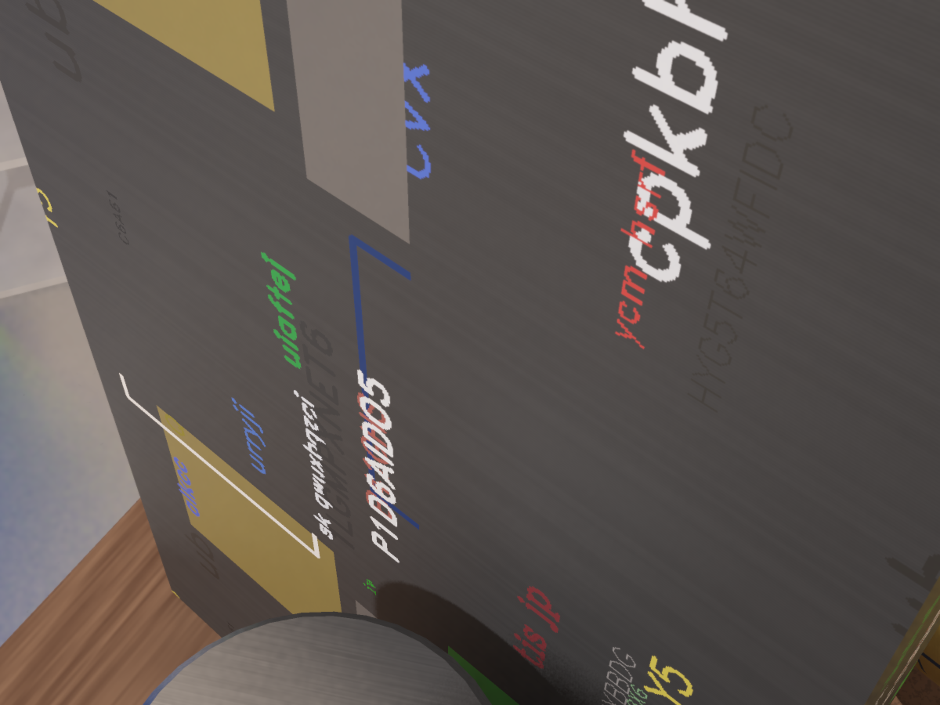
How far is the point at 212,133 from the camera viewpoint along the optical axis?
0.588 feet

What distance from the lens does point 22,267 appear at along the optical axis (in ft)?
4.798

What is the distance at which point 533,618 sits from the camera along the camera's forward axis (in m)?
0.198

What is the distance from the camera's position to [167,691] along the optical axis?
19.2 cm

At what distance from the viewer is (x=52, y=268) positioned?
146.2 cm

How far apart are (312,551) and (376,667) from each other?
63mm

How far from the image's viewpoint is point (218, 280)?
0.685 ft

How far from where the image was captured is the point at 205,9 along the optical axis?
16.1 centimetres

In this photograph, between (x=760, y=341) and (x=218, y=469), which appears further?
(x=218, y=469)

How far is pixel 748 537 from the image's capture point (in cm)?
14.4

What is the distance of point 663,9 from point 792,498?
0.058 metres

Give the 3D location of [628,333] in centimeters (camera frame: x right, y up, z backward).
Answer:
(1.8, 0.2, -13.7)

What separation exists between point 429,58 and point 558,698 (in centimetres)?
12.3

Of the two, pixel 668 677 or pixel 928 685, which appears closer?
pixel 668 677

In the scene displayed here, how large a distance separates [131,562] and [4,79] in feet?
0.630

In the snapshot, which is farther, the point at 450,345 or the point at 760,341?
the point at 450,345

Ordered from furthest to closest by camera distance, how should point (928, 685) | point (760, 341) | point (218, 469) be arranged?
point (928, 685)
point (218, 469)
point (760, 341)

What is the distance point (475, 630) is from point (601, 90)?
0.418ft

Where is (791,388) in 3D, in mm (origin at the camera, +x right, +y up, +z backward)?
(34, -4, -124)

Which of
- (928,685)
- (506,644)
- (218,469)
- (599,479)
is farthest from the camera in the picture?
(928,685)

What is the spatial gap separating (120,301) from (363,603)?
82 mm

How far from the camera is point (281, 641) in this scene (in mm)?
199

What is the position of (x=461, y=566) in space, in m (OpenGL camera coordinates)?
(-0.001, -0.037, -0.206)
